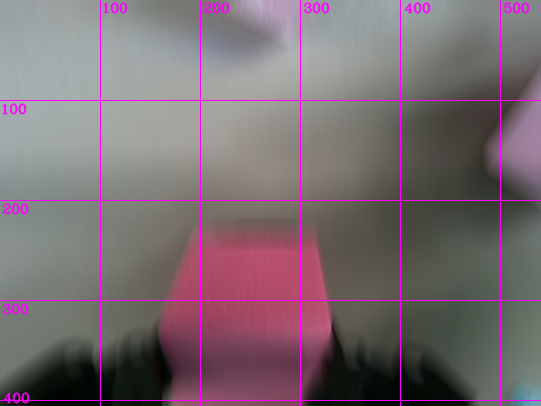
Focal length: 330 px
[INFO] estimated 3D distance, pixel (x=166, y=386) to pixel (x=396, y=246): 138mm.
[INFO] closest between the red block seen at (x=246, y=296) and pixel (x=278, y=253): The red block seen at (x=246, y=296).
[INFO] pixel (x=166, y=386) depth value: 122mm.
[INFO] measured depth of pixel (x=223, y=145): 161mm.
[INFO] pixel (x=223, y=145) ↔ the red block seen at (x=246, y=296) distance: 75mm.
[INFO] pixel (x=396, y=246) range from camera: 190mm.
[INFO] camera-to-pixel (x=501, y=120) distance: 174mm.
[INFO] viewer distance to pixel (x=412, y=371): 102mm.
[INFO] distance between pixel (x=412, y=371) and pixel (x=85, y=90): 171mm.
